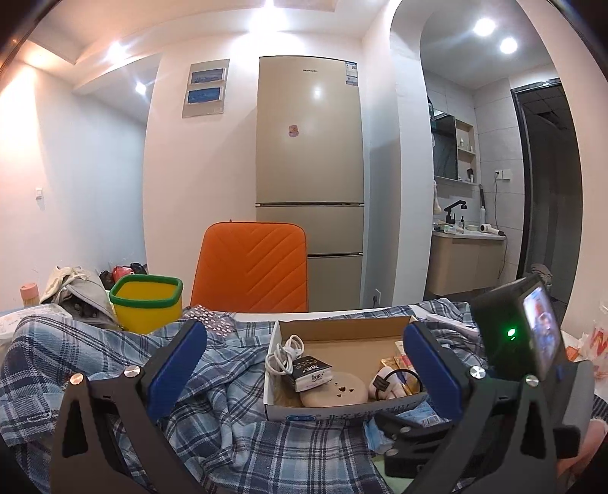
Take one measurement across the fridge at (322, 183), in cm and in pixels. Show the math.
Actual size ≈ 50.7 cm
Edges: (256, 183), (363, 183)
Apparent size = 363 - 256 = 107 px
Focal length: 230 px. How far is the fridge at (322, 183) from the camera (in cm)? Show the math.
Depth = focal length * actual size / apparent size = 230 * 50.7 / 107 = 109.0 cm
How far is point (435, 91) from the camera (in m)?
1.46
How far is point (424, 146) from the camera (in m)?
1.14
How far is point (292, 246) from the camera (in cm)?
65.0
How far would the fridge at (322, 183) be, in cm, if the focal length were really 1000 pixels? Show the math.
Depth = focal length * actual size / apparent size = 1000 * 50.7 / 107 = 473.8 cm
